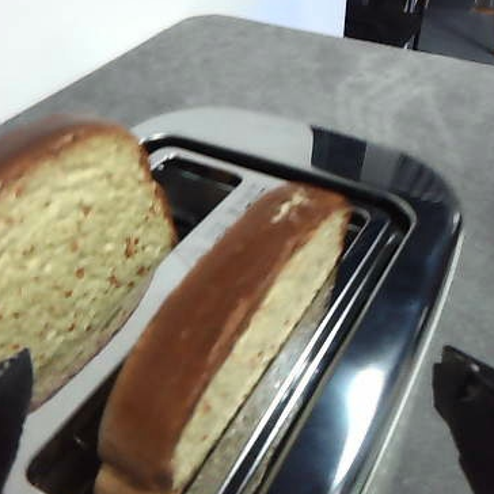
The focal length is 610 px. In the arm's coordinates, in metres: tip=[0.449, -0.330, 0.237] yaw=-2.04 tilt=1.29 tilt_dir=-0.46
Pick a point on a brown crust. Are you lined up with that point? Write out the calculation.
Brown crust: at (160, 383)
Going straight down, the gripper lands at: (234, 369)
Error right in the picture ≈ -0.015 m
Error up in the picture ≈ -0.005 m
Picture right, in the arm's axes = (cos(yaw), sin(yaw)) = (cos(-2.04), sin(-2.04)) = (-0.452, -0.892)
Picture up, in the arm's axes = (-sin(yaw), cos(yaw)) = (0.892, -0.452)
Move = error right × picture right + error up × picture up = -0.015 × (-0.452, -0.892) + (-0.005) × (0.892, -0.452) = (0.002, 0.016) m
Target = tip + move = (0.449, -0.330) + (0.002, 0.016) = (0.451, -0.314) m
Length of the move = √(0.002² + 0.016²) = 0.016 m
Lined up (within 0.02 m)? 0.016 < 0.02, so yes
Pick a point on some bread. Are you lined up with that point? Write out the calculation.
Bread: at (33, 251)
Going straight down, the gripper lands at: (234, 369)
Error right in the picture ≈ -0.061 m
Error up in the picture ≈ 0.058 m
Picture right, in the arm's axes = (cos(yaw), sin(yaw)) = (cos(-2.04), sin(-2.04)) = (-0.452, -0.892)
Picture up, in the arm's axes = (-sin(yaw), cos(yaw)) = (0.892, -0.452)
Move = error right × picture right + error up × picture up = -0.061 × (-0.452, -0.892) + 0.058 × (0.892, -0.452) = (0.079, 0.028) m
Target = tip + move = (0.449, -0.330) + (0.079, 0.028) = (0.528, -0.302) m
Length of the move = √(0.079² + 0.028²) = 0.084 m
Lined up (within 0.02 m)? 0.084 ≥ 0.02, so no
